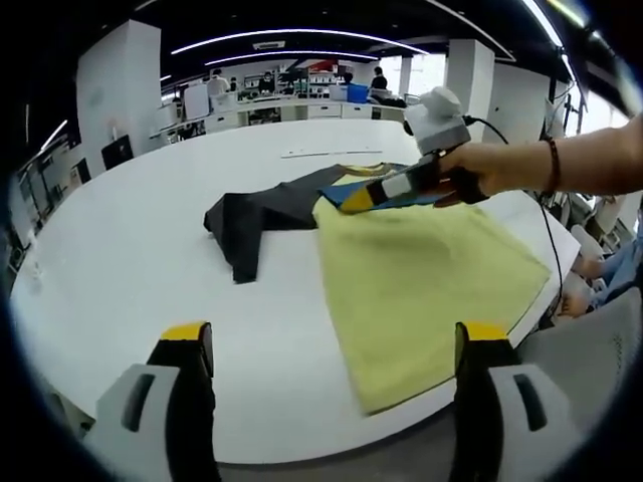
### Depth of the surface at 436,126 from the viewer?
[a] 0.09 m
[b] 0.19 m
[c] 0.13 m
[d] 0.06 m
[b]

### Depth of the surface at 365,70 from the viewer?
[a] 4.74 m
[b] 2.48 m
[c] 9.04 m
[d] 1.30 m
[a]

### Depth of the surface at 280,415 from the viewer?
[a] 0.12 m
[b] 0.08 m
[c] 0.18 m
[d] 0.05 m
[a]

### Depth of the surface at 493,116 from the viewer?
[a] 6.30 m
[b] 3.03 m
[b]

